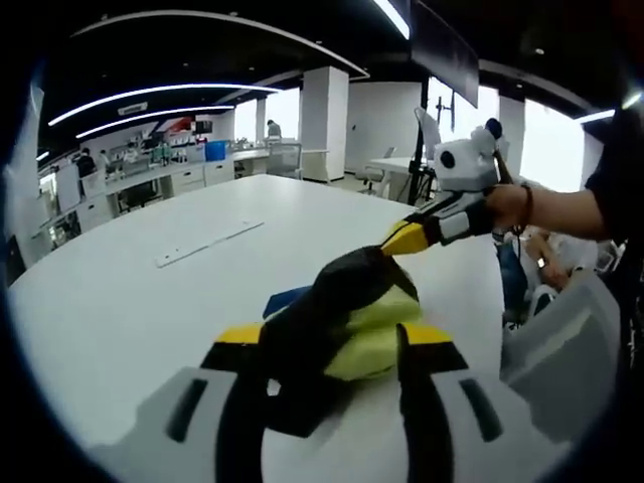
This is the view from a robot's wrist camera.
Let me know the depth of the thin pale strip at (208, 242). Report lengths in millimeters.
435

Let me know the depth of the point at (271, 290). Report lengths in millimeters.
316

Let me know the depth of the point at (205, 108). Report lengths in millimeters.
4812

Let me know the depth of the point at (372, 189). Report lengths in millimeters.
3248

